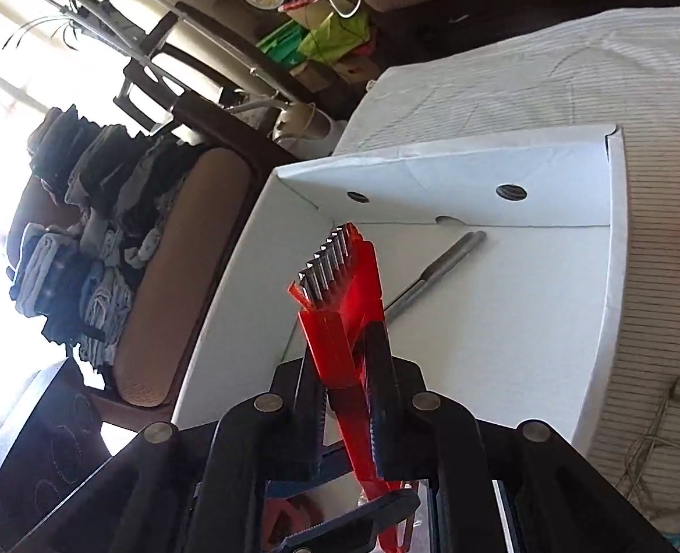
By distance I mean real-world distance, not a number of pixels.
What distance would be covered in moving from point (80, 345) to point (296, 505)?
2.818 feet

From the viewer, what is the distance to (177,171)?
890 mm

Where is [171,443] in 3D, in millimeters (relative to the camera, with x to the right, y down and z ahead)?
(-37, 37, 67)

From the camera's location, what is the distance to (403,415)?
3.05 inches

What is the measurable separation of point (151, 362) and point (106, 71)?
1170mm

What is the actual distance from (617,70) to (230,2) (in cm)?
179.5

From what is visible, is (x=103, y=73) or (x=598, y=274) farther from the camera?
(x=103, y=73)

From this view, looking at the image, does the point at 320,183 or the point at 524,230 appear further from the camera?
the point at 320,183

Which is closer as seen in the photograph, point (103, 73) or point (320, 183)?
point (320, 183)

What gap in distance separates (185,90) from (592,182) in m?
1.00

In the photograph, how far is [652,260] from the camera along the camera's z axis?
0.17 meters

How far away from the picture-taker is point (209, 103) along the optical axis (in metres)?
0.81

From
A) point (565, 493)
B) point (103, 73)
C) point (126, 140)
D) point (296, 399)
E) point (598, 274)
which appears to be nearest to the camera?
point (565, 493)

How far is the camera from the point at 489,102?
1.041 feet

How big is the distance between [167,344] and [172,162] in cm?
48.9

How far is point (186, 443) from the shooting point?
0.07 m

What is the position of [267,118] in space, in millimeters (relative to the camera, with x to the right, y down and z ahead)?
(-257, -551, 1158)

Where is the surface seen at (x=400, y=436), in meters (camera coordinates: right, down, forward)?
(0.013, 0.036, 0.074)

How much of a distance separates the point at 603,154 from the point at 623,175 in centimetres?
2.9

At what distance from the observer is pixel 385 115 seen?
1.431 ft

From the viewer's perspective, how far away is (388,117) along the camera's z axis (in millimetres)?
430

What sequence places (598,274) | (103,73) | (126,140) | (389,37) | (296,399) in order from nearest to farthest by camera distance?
(296,399) < (598,274) < (126,140) < (389,37) < (103,73)

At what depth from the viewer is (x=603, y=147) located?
0.13 meters
